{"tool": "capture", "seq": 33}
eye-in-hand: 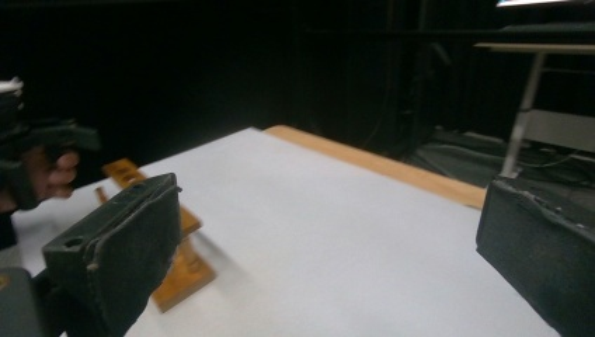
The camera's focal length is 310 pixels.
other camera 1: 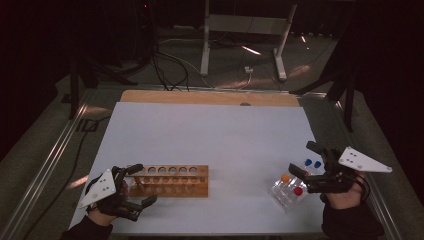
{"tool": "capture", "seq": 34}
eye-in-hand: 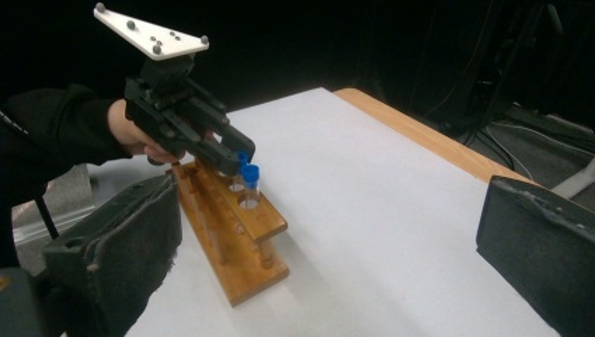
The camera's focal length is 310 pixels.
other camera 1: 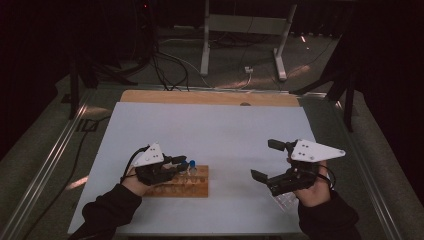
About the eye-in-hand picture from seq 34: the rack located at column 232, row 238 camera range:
0.4 m
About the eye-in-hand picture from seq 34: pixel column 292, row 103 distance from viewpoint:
0.7 m
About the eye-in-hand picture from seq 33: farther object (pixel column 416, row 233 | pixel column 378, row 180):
Pixel column 378, row 180
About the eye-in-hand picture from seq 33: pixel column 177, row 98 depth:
1.3 m
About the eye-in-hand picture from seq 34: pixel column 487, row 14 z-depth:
1.2 m
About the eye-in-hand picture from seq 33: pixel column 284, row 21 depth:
1.6 m
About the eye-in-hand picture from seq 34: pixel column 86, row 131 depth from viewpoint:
0.3 m
